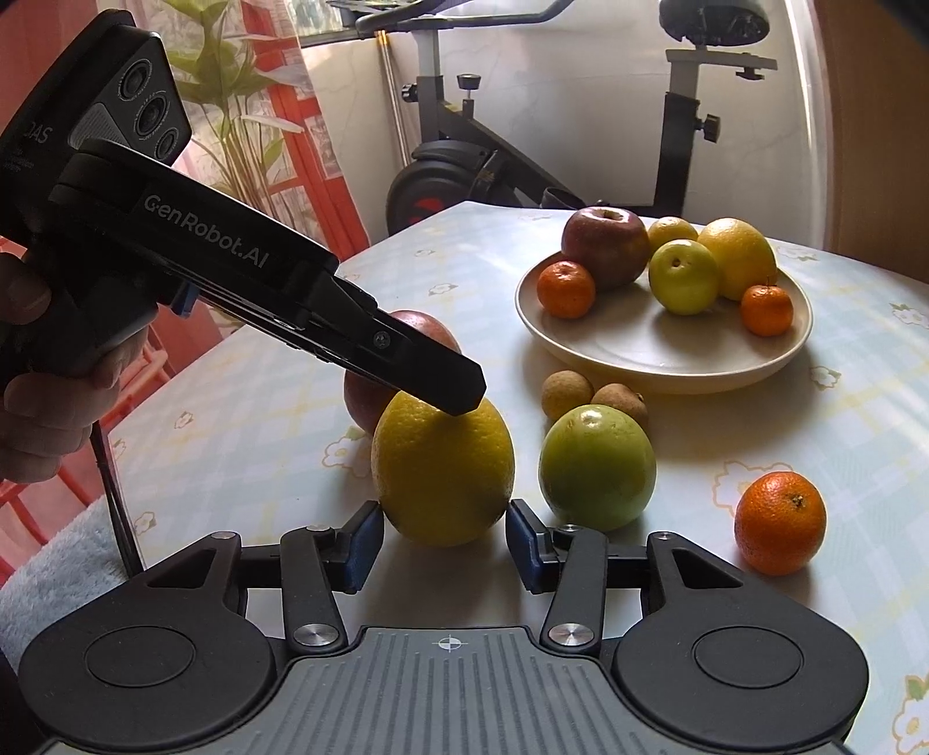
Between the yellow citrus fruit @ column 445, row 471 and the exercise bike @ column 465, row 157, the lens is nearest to the yellow citrus fruit.
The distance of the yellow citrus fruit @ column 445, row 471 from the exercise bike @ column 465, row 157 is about 96.0 centimetres.
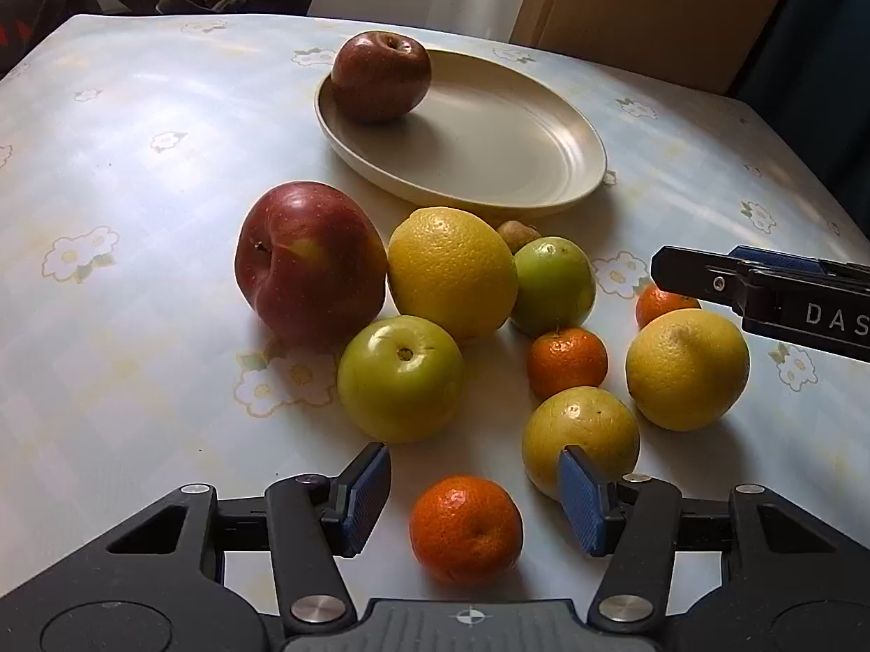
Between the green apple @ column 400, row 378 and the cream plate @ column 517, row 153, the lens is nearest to the green apple.
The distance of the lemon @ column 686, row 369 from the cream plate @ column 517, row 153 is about 20.4 centimetres.
